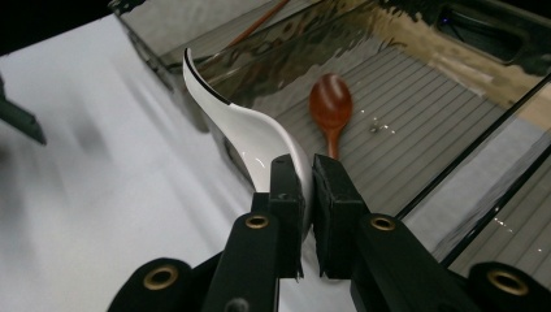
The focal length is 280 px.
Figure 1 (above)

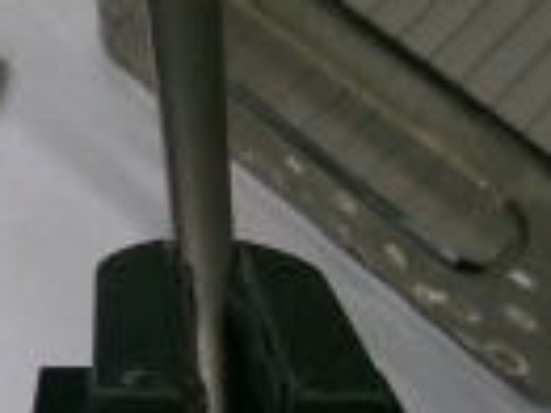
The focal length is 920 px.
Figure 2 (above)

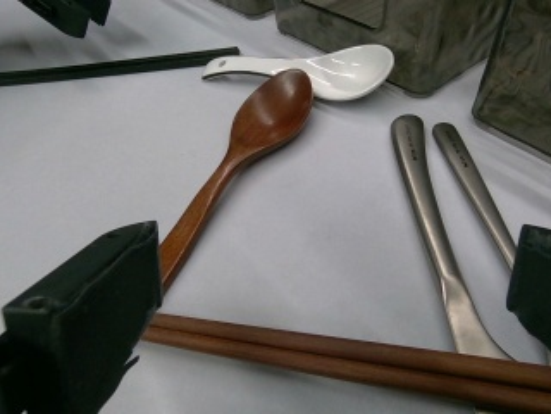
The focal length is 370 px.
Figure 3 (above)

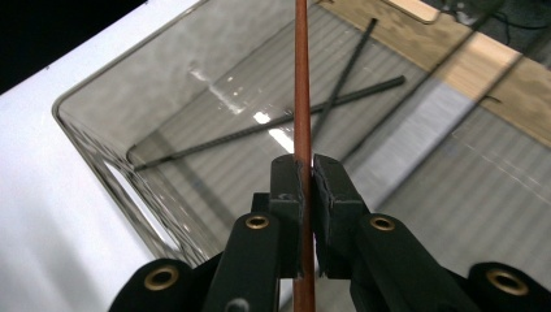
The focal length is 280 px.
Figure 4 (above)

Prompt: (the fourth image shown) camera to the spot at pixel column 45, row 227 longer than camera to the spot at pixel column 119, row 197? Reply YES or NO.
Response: YES

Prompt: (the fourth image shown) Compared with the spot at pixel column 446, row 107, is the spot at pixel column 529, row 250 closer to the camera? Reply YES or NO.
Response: YES

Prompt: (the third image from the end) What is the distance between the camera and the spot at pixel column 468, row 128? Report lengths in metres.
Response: Roughly 0.166 metres from the viewpoint.

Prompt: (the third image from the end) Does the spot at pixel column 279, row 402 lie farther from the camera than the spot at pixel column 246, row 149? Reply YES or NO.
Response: NO

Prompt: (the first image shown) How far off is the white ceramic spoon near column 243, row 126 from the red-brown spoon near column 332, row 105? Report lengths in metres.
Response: Estimated: 0.151 metres.

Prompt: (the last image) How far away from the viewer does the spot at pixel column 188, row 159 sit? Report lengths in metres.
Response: Close to 0.235 metres.

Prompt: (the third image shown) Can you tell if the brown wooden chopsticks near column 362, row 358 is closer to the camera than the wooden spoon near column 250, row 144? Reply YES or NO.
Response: YES

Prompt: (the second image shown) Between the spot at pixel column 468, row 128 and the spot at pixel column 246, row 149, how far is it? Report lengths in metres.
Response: Looks like 0.073 metres.

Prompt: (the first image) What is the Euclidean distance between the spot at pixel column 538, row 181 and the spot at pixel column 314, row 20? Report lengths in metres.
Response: 0.234 metres

